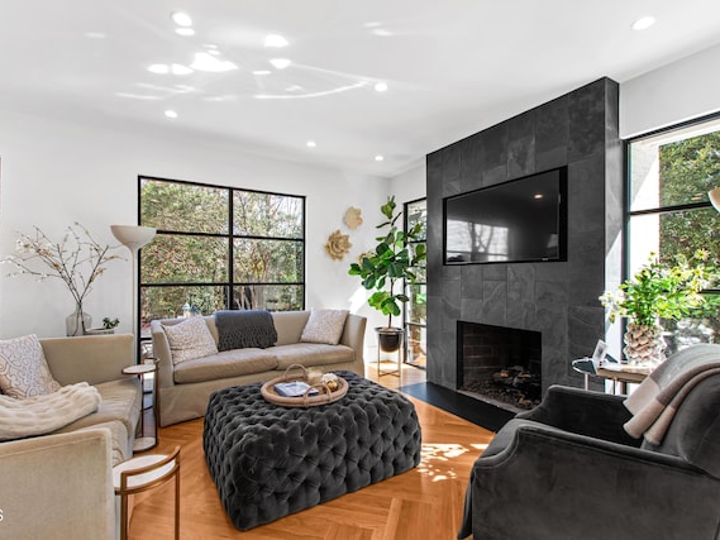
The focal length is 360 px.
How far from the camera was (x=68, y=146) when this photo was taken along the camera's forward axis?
3621 mm

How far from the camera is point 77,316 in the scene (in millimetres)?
3418

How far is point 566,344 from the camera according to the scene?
2874mm

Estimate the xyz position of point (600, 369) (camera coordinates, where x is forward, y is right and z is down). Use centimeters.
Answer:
(218, 146, 60)

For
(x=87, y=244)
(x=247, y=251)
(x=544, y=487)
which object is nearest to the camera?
(x=544, y=487)

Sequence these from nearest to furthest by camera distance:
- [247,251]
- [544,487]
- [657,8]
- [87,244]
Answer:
[544,487] → [657,8] → [87,244] → [247,251]

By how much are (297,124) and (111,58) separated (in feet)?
5.03

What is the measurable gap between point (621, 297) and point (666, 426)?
1.25m

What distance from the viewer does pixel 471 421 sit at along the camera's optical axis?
3.15 m

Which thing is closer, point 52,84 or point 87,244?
point 52,84

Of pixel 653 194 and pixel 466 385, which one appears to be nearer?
pixel 653 194

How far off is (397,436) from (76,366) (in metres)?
2.42

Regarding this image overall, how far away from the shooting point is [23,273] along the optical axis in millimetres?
3440

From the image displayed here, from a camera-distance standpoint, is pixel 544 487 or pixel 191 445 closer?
pixel 544 487

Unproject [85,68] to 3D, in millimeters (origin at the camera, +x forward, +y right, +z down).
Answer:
(2607, -1931, -1418)

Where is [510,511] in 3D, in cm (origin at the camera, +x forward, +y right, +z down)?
(146, 61, 97)

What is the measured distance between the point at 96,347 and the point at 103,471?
200 cm

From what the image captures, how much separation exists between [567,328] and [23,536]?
321 cm

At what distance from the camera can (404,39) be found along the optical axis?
7.39 ft

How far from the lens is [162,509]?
2000 mm

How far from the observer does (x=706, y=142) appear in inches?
94.5

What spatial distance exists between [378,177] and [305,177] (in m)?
1.20

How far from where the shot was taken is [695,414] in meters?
1.19
